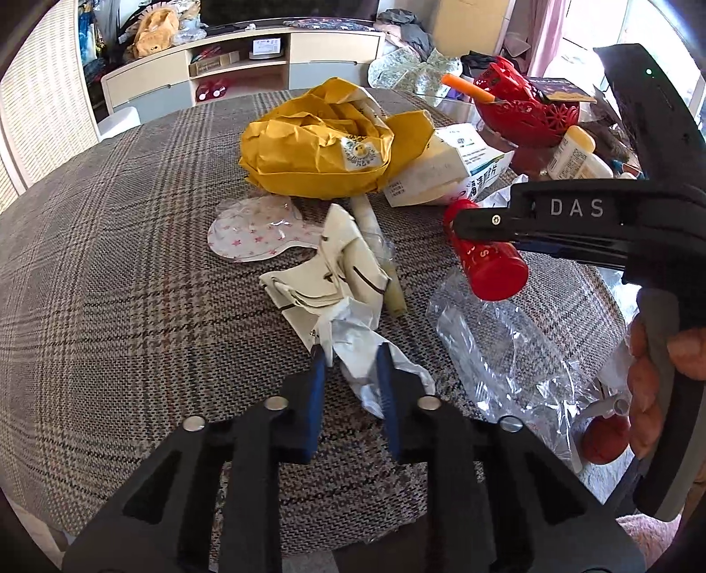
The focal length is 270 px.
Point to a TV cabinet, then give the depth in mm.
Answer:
[247, 62], 971 mm

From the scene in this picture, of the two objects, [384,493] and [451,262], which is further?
[451,262]

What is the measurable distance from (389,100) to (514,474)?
18.87 inches

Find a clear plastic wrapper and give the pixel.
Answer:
(499, 340)

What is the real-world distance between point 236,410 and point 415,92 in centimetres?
150.9

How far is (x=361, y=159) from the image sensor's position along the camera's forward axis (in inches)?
5.77

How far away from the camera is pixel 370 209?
0.632ft

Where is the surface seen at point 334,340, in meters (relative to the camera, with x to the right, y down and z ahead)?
(-0.008, 0.024, 0.113)

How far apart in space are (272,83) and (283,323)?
5.255 ft

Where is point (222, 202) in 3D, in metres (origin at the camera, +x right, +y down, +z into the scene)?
(-0.106, -0.067, 0.194)

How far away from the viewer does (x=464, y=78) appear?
1120 millimetres

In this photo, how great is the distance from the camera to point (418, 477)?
10.8 cm

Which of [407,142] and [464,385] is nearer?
[464,385]

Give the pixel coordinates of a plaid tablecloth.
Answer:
[110,265]

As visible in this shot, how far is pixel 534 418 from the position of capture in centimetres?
12.8

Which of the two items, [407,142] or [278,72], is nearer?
[407,142]

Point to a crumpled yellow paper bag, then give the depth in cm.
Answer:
(318,141), 13.7 cm

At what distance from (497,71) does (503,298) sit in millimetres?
448

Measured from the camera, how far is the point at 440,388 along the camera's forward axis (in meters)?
0.136

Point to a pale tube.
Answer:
(380, 256)

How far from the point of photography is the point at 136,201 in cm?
18.6

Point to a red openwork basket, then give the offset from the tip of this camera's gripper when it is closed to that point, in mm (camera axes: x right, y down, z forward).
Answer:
[525, 106], offset (258, -302, 150)

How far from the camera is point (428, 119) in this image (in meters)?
0.143
